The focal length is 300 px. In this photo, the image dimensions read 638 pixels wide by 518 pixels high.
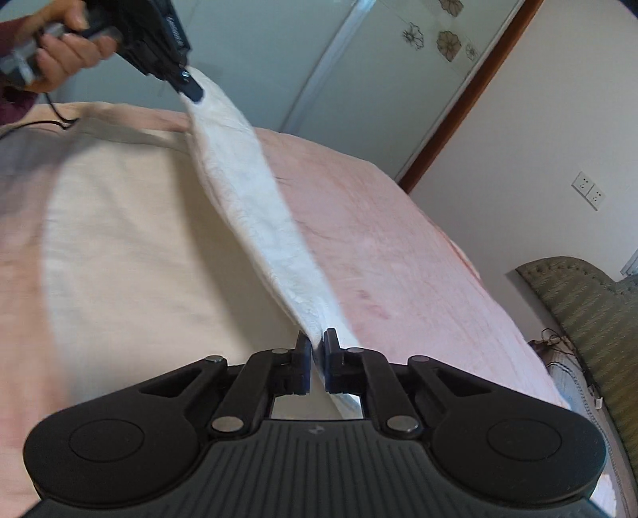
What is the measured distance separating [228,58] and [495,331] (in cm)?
106.0

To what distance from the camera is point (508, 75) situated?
3.868 ft

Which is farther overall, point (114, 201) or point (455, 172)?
point (455, 172)

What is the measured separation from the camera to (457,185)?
59.18 inches

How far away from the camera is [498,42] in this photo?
1.114 meters

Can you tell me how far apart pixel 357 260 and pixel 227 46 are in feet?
2.729

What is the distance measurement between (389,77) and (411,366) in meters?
1.384

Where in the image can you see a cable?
[52,122]

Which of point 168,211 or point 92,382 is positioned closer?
point 92,382

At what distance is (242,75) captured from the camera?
0.818 metres

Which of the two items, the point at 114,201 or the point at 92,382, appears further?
the point at 114,201

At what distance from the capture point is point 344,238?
17.80 inches

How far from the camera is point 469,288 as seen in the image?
0.579 metres

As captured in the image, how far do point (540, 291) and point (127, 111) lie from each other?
1.574 m

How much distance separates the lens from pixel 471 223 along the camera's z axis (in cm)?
144.3

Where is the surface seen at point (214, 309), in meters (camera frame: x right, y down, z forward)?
(-0.092, 0.032, 0.240)

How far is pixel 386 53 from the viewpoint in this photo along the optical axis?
0.995 meters

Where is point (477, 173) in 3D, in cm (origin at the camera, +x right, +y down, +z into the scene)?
(83.8, -53.1, 140.8)
